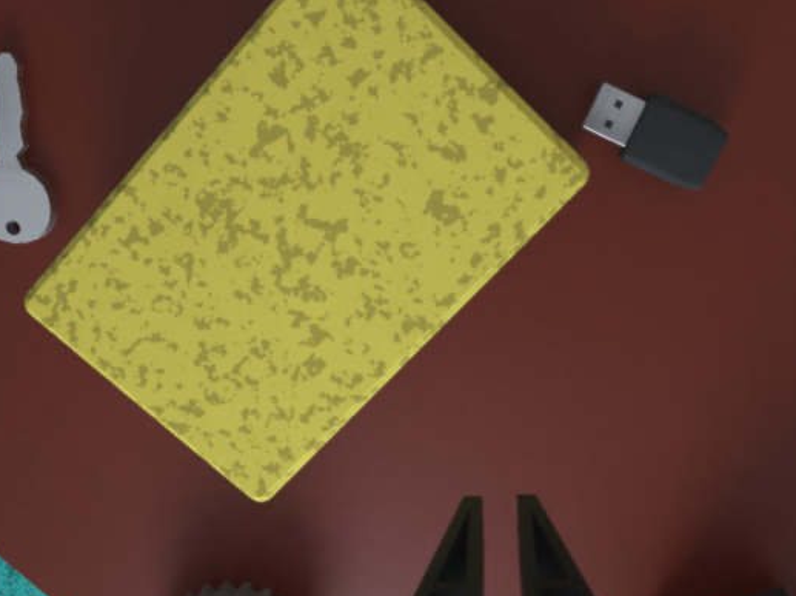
distance left right from fingers to the key? Round it.
Answer:
left by 5 inches
how to center the jaws on the spot at pixel (756,592)? left or right, up or down, how much
Round it.
Answer:
right by 3 inches, down by 4 inches
How deep is the spot at pixel (756,592) relative to the fingertips, in the gripper's pointing direction? Round it.
Answer:
4 inches
My fingers need to get to the sponge seen at (307,220). Left or right, up or down, forward or back, by how much each? Round it.
Answer:
left by 2 inches, up by 1 inch, forward by 3 inches
Based on this wrist cam shot, is the plug left of where the TCP is now?
Answer:
nope
